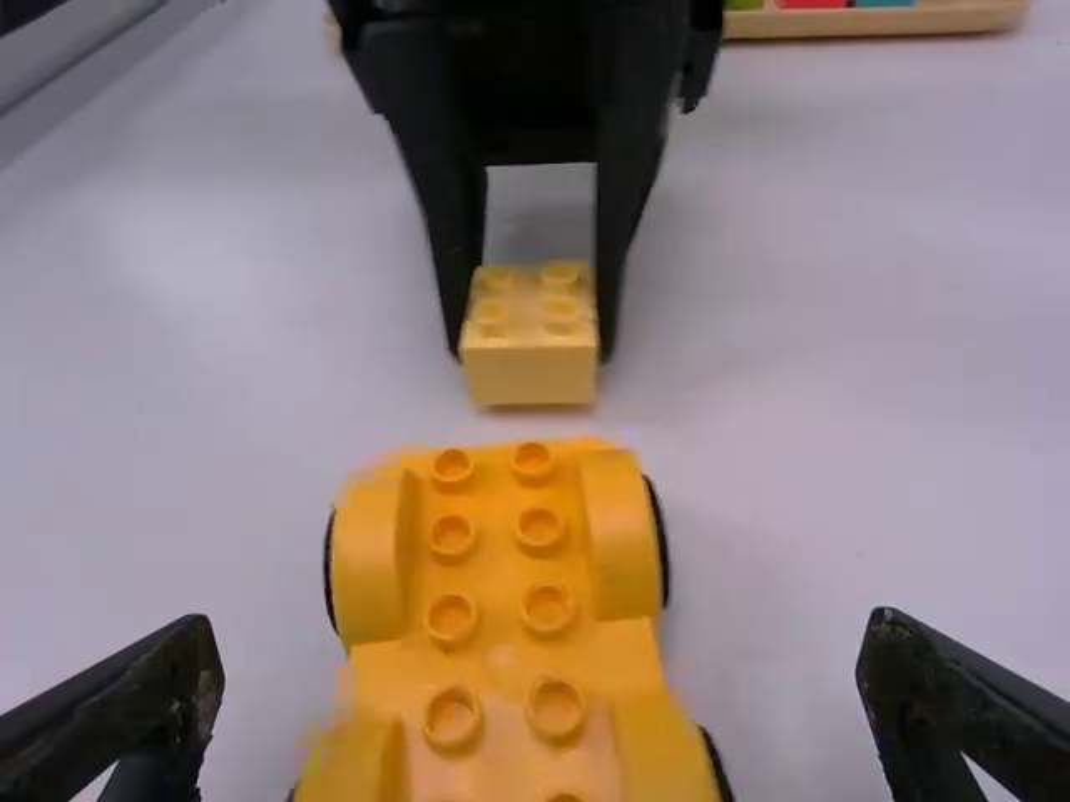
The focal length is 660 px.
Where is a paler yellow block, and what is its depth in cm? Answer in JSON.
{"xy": [529, 335], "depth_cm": 15.7}
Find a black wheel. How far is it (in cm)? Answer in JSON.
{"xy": [711, 751], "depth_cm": 9.2}
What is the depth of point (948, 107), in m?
0.283
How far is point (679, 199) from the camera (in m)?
0.242
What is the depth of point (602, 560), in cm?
11.1
